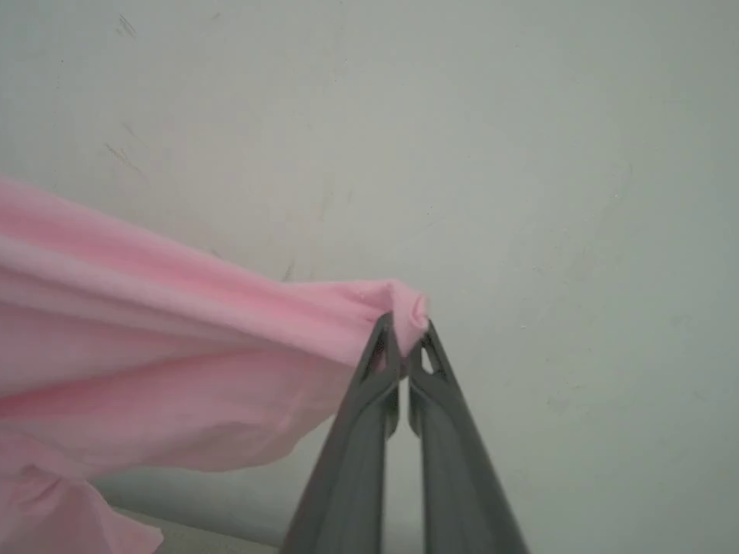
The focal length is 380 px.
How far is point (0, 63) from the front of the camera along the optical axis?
11.22 inches

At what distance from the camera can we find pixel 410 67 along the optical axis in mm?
255

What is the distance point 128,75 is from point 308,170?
0.140 metres

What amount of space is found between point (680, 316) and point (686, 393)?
0.091 metres

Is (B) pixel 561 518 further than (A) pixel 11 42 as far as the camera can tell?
Yes

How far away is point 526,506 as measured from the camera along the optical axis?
0.418 meters

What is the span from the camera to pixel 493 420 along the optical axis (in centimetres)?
36.7

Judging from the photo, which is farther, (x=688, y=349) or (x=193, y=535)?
(x=193, y=535)

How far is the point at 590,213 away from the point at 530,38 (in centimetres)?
13.1

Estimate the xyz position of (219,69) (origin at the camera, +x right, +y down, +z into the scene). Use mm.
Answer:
(-103, -144, 269)

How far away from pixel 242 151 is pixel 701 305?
394 mm

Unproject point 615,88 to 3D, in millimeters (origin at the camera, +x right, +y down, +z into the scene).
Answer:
(168, -130, 241)

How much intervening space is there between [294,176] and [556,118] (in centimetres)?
19.4

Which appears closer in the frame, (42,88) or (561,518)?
(42,88)

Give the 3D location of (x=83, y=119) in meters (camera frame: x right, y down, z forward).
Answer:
(-0.212, -0.117, 0.294)

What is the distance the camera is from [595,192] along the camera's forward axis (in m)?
0.266

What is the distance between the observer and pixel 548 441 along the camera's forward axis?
37.1 cm

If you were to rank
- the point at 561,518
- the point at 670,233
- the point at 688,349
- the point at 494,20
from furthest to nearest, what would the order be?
the point at 561,518, the point at 688,349, the point at 670,233, the point at 494,20

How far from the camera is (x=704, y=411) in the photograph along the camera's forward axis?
33.5cm

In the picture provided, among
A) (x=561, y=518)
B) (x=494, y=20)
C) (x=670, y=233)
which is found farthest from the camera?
(x=561, y=518)

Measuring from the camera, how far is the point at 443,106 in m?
0.259

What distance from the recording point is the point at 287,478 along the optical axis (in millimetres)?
441

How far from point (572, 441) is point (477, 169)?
0.295 metres
